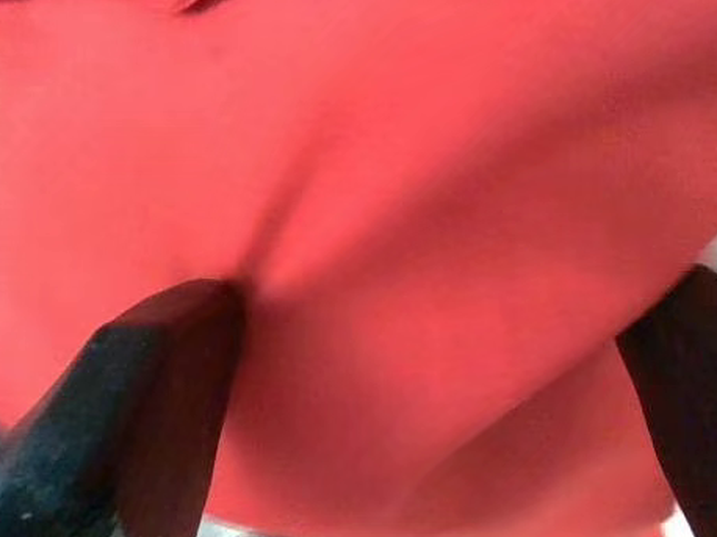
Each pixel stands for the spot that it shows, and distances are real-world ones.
> Checking: how far is the spot at (479, 393) from the spot at (523, 274)?
Best guess: 0.019 m.
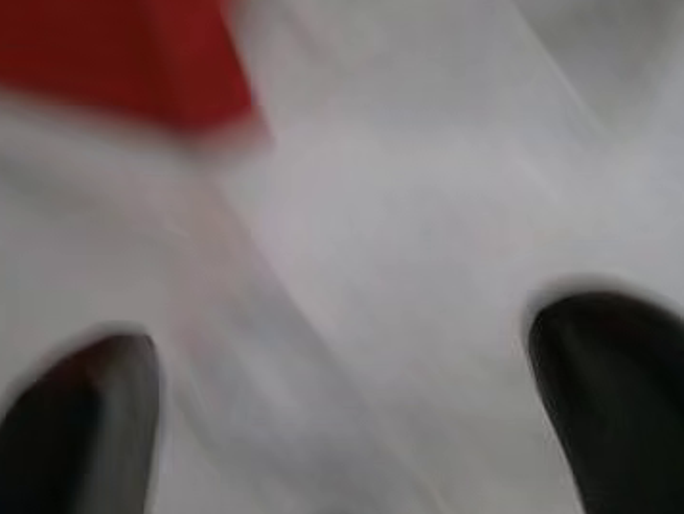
> Checking: how far is the spot at (238, 94) from the spot at (340, 41)?
Best guess: 0.105 m.
